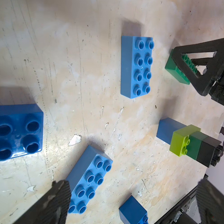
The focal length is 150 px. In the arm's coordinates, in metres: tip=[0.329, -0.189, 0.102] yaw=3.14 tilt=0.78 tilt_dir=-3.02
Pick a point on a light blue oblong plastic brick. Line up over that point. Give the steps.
Light blue oblong plastic brick: at (90, 178)
Going straight down, the gripper lands at: (71, 132)
Gap right in the picture ≈ 0.005 m
Gap up in the picture ≈ -0.047 m
Picture right, in the arm's axes = (cos(yaw), sin(yaw)) = (cos(3.14), sin(3.14)) = (-1.000, 0.002)
Picture up, in the arm's axes = (-sin(yaw), cos(yaw)) = (-0.002, -1.000)
Move = gap right × picture right + gap up × picture up = 0.005 × (-1.000, 0.002) + (-0.047) × (-0.002, -1.000) = (-0.005, 0.047) m
New position = tip + move = (0.329, -0.189) + (-0.005, 0.047) = (0.324, -0.142) m
Distance to move = √((-0.005)² + 0.047²) = 0.047 m
Lined up already (within 0.02 m)? 0.047 ≥ 0.02, so no
